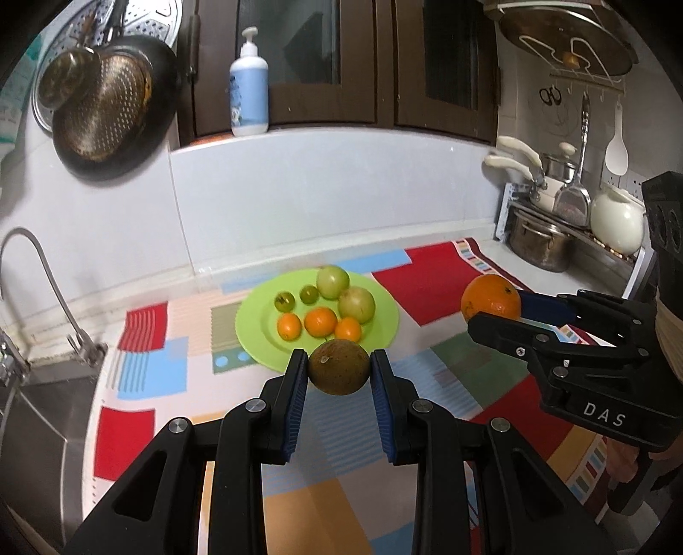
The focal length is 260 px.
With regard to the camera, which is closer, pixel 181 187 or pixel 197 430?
pixel 197 430

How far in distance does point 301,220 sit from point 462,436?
406 millimetres

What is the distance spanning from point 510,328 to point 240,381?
0.269 m

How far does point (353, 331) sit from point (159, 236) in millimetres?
329

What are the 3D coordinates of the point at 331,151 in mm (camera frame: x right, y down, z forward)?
(-11, -220, 377)

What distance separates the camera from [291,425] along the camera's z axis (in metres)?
0.075

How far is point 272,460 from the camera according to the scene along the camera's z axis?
0.063 metres

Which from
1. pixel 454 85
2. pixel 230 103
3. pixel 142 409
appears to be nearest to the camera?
pixel 142 409

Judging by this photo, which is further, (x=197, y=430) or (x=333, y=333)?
(x=333, y=333)

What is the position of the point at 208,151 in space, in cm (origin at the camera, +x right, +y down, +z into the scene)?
(-18.7, -19.9, 30.5)

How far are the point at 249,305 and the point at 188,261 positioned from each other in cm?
14.0

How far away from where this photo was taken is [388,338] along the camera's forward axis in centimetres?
30.6

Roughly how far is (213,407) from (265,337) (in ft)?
0.368

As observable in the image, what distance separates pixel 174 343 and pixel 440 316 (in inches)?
15.27

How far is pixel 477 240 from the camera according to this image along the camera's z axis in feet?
1.948

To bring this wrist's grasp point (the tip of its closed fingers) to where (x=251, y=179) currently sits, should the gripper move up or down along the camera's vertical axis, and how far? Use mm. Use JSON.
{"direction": "up", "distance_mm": 202}

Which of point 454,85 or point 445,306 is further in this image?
point 454,85

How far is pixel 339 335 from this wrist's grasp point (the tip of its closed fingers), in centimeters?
17.3

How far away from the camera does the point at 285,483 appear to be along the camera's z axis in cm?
17.8

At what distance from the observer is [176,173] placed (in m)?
0.301

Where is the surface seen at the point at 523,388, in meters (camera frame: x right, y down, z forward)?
(0.226, 0.120, 0.245)

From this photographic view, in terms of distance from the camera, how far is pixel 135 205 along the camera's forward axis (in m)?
0.294

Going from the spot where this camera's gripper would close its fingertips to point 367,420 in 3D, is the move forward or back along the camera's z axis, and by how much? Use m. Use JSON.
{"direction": "forward", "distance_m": 0.104}

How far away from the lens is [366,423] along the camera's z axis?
232 mm

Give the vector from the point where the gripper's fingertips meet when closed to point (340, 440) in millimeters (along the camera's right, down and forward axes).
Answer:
(2, 106, 86)

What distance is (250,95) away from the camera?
0.943 ft

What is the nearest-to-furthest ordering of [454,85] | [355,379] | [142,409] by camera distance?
[355,379] → [142,409] → [454,85]
